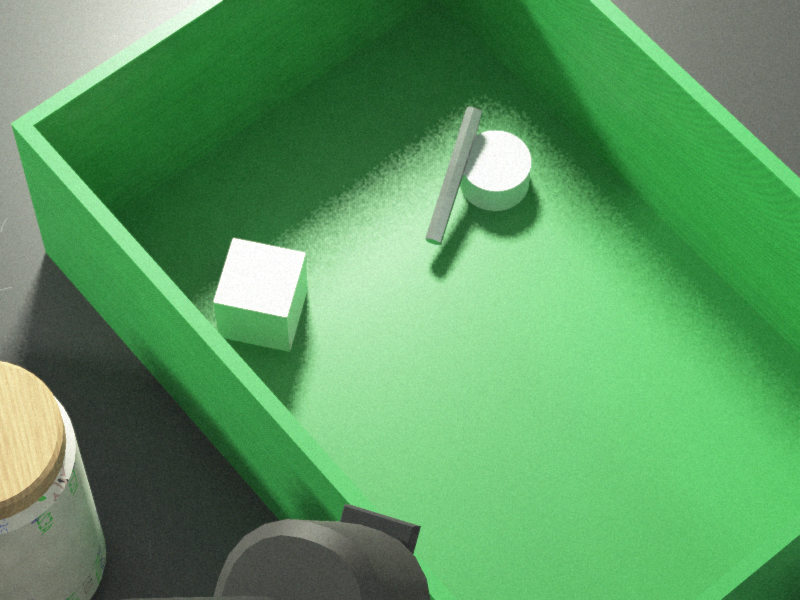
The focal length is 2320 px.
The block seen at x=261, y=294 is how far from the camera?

~112.4 cm

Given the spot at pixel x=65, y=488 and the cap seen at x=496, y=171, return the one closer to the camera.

The spot at pixel x=65, y=488

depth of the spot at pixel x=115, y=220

~105.0 cm

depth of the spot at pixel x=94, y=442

~112.9 cm

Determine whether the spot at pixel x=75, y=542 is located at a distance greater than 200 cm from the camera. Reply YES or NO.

NO

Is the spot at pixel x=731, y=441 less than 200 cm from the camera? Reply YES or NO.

YES

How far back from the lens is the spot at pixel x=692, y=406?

~113.6 cm

